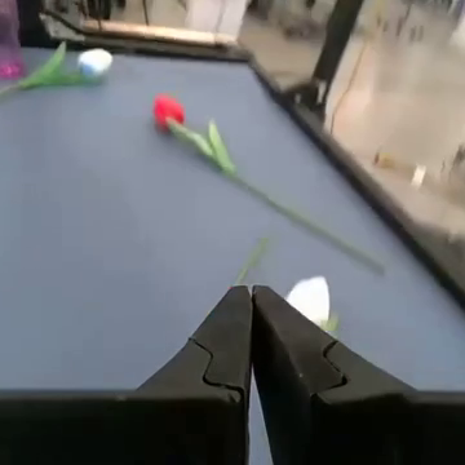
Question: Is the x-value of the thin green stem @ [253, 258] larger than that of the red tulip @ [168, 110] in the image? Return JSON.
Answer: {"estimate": "yes"}

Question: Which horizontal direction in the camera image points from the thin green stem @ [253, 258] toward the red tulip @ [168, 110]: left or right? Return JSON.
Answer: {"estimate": "left"}

